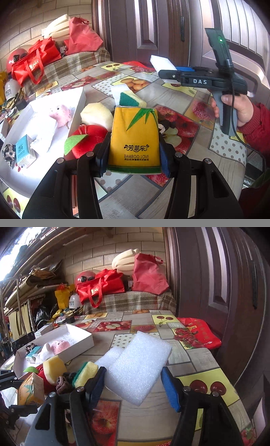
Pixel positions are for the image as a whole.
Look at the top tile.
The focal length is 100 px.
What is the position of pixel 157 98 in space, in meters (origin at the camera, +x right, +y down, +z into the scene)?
(0.067, -0.033, 0.282)

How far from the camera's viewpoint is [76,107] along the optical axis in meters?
0.196

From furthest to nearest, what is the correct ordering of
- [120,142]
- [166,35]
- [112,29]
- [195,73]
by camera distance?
1. [112,29]
2. [166,35]
3. [195,73]
4. [120,142]

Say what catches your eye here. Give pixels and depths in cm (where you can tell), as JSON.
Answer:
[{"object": "small blue pack", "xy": [24, 151]}, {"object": "pale sponge", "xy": [96, 114], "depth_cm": 15.1}, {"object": "green-and-yellow sponge", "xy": [131, 99], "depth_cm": 20.6}, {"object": "red plush apple", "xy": [86, 139], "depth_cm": 12.4}, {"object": "pink plush", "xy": [61, 114], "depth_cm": 18.6}, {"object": "yellow tissue pack", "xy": [135, 133], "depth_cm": 9.9}]

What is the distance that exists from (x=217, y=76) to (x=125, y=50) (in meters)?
0.894

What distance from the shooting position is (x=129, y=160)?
0.276ft

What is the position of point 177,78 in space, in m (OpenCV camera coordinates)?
(0.079, -0.057, 0.167)

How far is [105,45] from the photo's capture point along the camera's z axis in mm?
773

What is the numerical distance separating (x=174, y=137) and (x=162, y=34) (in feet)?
2.257

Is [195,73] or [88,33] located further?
[88,33]

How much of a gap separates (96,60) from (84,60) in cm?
9.3

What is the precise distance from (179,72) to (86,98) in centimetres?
26.8

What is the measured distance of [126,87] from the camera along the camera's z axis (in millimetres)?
305

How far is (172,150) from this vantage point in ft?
0.271

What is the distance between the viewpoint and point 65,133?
0.185m

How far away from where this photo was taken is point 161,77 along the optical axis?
199 millimetres

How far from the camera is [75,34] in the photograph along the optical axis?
50.8 centimetres

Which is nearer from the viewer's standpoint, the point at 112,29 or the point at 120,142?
the point at 120,142
